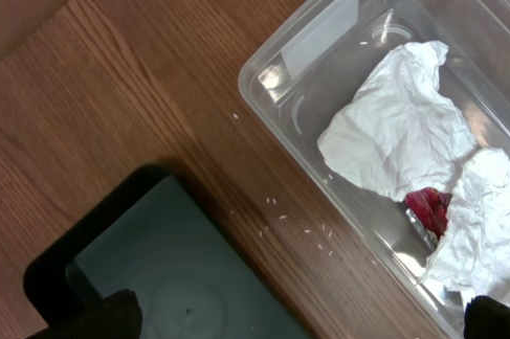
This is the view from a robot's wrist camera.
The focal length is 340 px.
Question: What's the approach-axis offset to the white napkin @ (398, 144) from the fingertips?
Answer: 22.1 centimeters more.

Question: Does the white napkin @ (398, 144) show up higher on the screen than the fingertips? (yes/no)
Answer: Yes.

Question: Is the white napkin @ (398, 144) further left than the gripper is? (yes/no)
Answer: No

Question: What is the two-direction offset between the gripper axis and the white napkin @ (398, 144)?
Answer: It's 8.3 centimeters right and 2.6 centimeters down.

